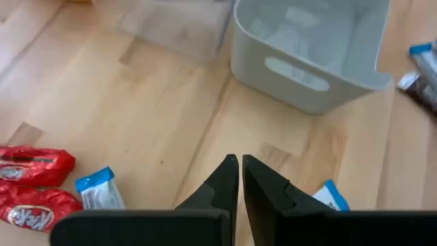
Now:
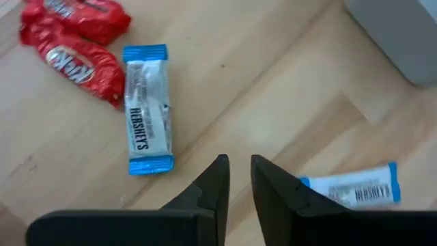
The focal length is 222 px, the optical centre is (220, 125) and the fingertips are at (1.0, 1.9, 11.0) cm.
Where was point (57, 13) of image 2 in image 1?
[11, 177]
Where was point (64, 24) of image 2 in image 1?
[18, 185]
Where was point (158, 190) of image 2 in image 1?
out of view
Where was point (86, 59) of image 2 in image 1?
[44, 206]
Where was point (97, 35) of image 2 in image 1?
[49, 182]
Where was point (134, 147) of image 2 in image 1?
out of view
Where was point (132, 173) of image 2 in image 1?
out of view
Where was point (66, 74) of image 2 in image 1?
[29, 226]
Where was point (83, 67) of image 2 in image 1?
[43, 214]
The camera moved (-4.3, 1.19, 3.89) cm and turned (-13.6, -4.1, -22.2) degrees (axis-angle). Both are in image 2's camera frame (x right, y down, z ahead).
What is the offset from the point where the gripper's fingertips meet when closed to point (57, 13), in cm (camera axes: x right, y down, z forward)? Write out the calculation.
Match in image 1: (11, 177)
Lens distortion: small
With the camera's turn undone = (11, 177) rotated by (13.6, 4.1, 22.2) degrees = (42, 48)
Shift in y = 48 - 13 = 35 px
Pixels from centre = 48 - 125 = -77 px
Depth = (focal length * move down - pixels from centre * move ahead) / shift = (222 * 1.19 - (-77) * 3.89) / 35 = (264.18 - (-299.53)) / 35 = 563.71 / 35 = 16.1 cm
Right of the camera: about -12.0 cm
Down from the camera: about -8.2 cm
Offset = (right, down, depth) - fingertips = (-12.0, -8.2, 16.1) - (1.0, 1.9, 11.0) = (-13.0, -10.1, 5.1) cm
Between the fingers? no
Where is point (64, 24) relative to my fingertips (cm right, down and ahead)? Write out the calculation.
Match in image 1: (18, 185)
Lens distortion: small
With the camera's turn undone = (18, 185) rotated by (13.6, 4.1, 22.2) degrees = (47, 58)
Shift in y = 58 - 24 = 34 px
Pixels from centre = 58 - 125 = -67 px
Depth = (focal length * move down - pixels from centre * move ahead) / shift = (222 * 1.19 - (-67) * 3.89) / 34 = (264.18 - (-260.63)) / 34 = 524.81 / 34 = 15.4 cm
Right of the camera: about -11.0 cm
Down from the camera: about -7.1 cm
Offset = (right, down, depth) - fingertips = (-11.0, -7.1, 15.4) - (1.0, 1.9, 11.0) = (-12.0, -9.0, 4.4) cm
Between the fingers? no
